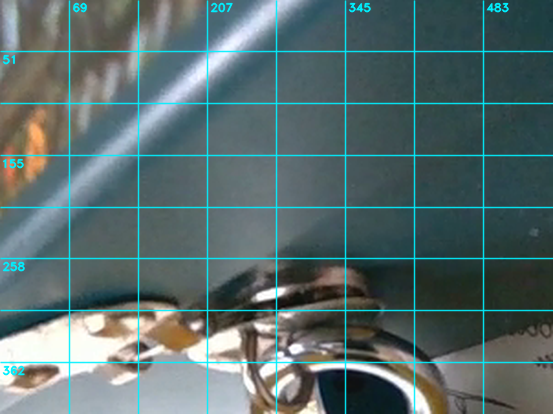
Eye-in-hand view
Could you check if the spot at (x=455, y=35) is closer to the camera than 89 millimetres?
yes

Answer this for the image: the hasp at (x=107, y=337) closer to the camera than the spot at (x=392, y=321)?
yes

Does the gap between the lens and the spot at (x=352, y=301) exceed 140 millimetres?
no

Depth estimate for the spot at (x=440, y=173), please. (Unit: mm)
51

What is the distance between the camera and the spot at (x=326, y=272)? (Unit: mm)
65

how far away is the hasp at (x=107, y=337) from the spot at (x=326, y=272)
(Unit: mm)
20

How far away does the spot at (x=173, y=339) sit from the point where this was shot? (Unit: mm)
65

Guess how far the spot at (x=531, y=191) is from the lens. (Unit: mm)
55

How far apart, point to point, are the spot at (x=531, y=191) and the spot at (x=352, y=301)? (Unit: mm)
21

